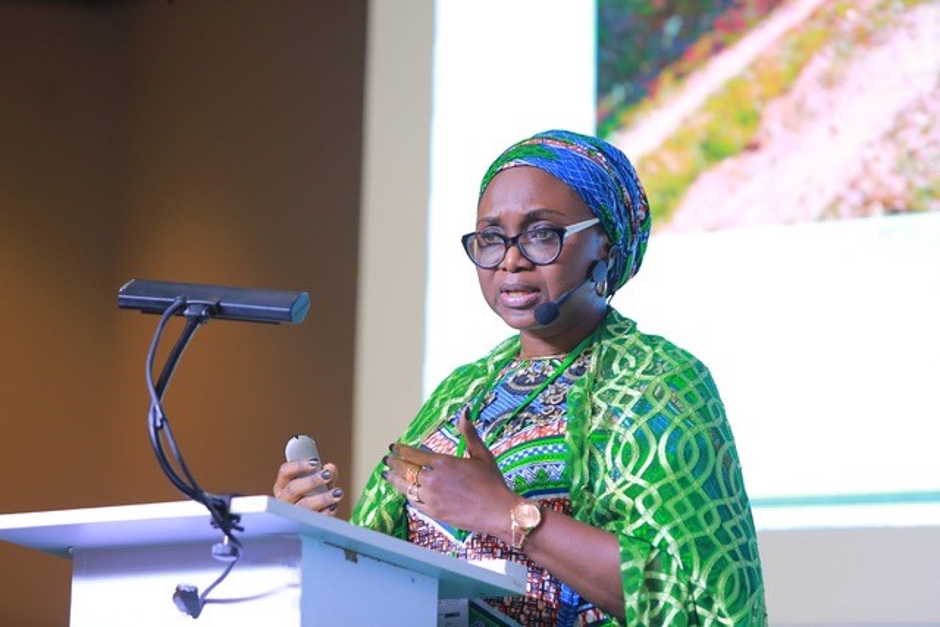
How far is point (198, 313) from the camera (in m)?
4.471
